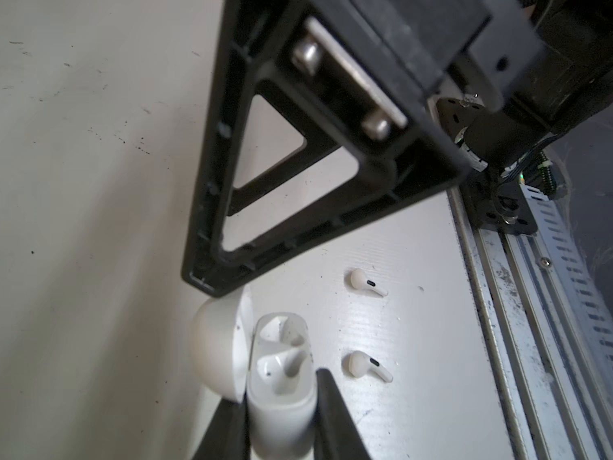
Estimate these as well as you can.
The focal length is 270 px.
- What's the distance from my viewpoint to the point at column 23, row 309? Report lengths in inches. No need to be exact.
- Its depth is about 7 inches.
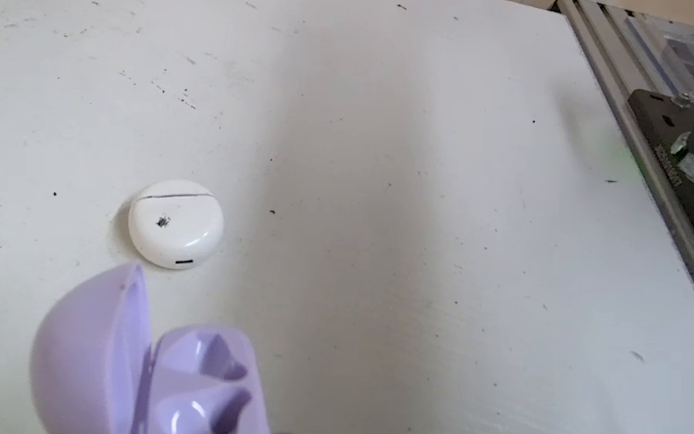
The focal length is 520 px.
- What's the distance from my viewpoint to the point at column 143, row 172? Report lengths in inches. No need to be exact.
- Its depth is about 11 inches.
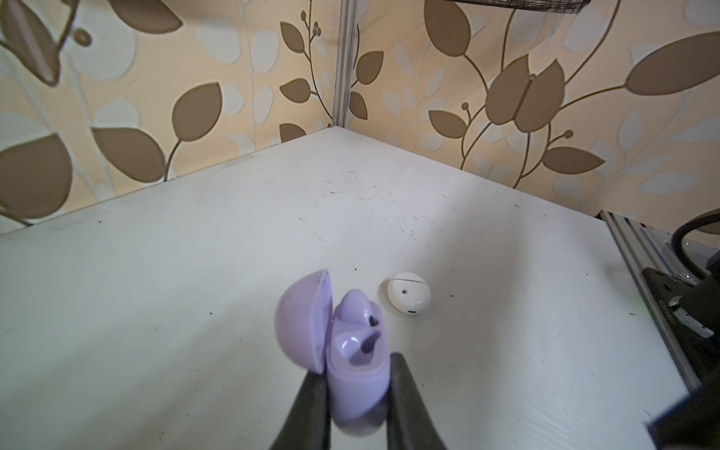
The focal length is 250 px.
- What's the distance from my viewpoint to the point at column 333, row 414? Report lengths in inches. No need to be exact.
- Its depth is about 3 inches.
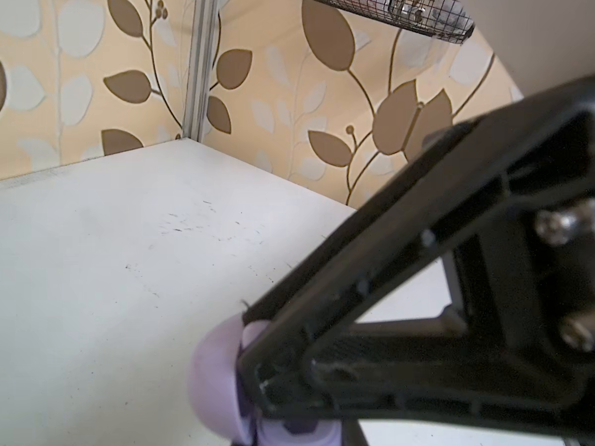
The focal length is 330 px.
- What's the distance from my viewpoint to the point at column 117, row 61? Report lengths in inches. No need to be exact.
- Its depth is about 23 inches.
